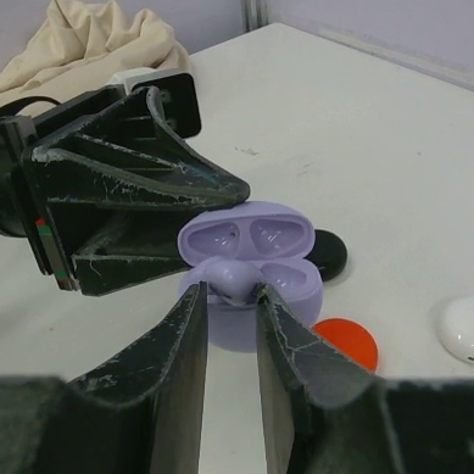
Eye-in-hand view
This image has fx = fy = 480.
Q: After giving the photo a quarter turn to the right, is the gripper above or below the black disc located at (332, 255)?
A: above
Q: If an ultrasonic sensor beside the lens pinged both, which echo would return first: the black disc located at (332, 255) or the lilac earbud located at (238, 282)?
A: the lilac earbud
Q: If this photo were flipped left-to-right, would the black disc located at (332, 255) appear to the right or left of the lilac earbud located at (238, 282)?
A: left
